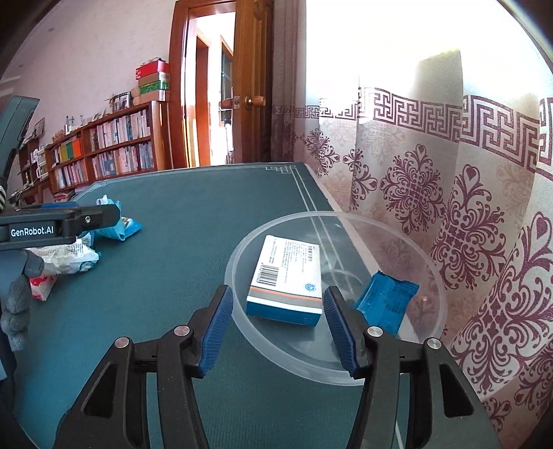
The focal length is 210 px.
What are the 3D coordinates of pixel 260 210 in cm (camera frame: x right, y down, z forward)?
(-2.8, -4.0, 36.4)

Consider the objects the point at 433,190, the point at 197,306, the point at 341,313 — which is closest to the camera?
the point at 341,313

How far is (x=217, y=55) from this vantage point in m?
2.206

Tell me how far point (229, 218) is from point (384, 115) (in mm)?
287

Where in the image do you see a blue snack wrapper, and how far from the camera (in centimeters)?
(387, 304), 16.5 centimeters

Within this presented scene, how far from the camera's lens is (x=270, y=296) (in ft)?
0.565

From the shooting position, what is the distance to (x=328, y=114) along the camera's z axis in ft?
1.395

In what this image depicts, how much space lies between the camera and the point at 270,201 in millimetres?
394

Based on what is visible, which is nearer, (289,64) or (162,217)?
(162,217)

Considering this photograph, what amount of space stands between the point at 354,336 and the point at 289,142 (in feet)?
3.494

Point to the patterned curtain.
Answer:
(467, 207)

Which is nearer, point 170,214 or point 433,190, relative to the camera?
point 433,190

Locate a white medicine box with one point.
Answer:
[287,276]

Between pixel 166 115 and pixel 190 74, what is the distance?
1.376 ft

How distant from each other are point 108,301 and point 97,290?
3.3 cm

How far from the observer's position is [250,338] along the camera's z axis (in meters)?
0.135

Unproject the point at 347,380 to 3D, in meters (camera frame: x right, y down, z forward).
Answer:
(0.045, 0.093, 0.105)

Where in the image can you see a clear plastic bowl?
(429, 263)

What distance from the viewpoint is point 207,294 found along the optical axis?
210 mm

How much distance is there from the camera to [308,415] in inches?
4.32

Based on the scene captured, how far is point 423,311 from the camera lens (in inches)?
6.54
